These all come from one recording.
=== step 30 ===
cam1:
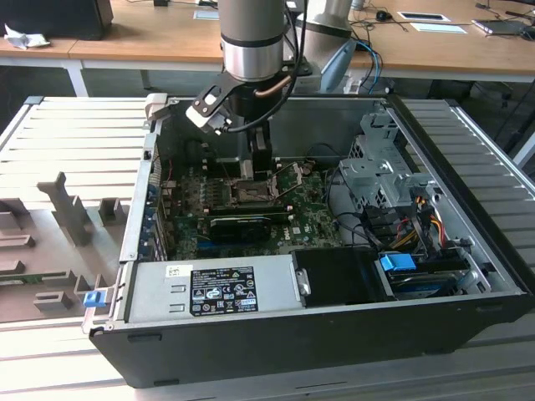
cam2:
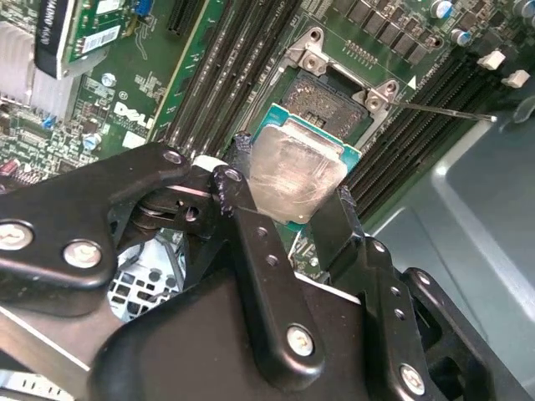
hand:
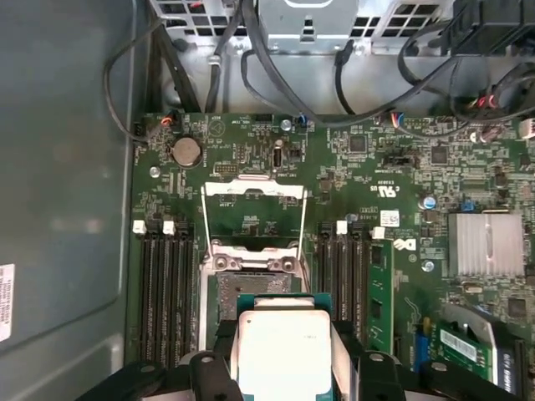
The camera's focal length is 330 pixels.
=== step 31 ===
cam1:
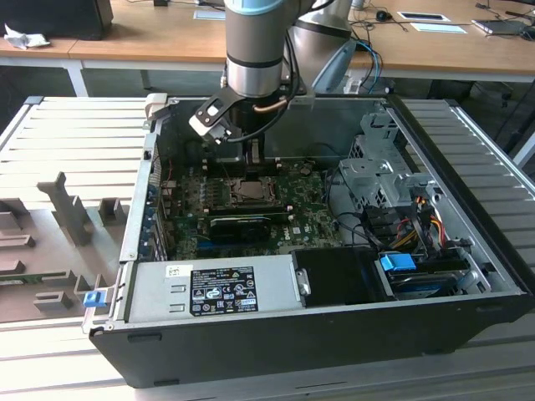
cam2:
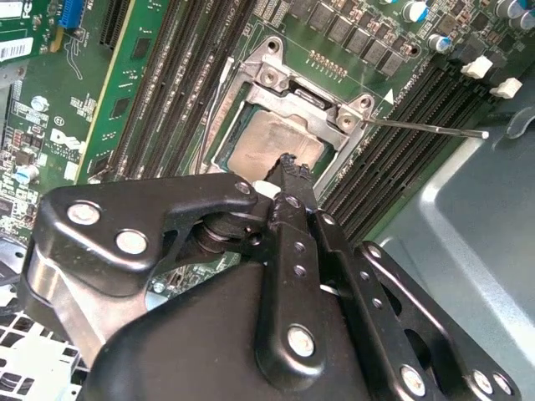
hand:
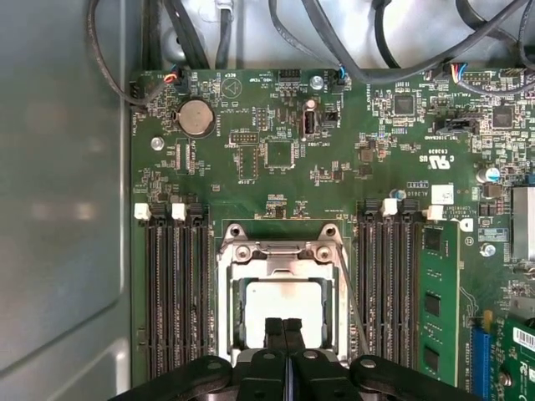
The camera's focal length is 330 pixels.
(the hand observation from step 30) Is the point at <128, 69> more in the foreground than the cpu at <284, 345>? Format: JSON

{"estimate": false}

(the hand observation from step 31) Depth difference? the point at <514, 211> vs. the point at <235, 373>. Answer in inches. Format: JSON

{"estimate_in": 3.2}

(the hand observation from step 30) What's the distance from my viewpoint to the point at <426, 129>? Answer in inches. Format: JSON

{"estimate_in": 9.3}

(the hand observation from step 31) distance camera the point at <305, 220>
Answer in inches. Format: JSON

{"estimate_in": 7.7}

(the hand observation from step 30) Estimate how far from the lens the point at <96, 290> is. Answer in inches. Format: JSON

{"estimate_in": 7.8}

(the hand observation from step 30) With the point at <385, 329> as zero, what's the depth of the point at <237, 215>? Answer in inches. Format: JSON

{"estimate_in": 1.4}

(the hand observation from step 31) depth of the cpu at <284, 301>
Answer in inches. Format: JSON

{"estimate_in": 7.4}

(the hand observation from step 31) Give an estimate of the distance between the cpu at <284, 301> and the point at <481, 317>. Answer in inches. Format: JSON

{"estimate_in": 4.5}

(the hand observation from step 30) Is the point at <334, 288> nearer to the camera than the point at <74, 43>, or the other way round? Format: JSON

{"estimate": "point at <74, 43>"}

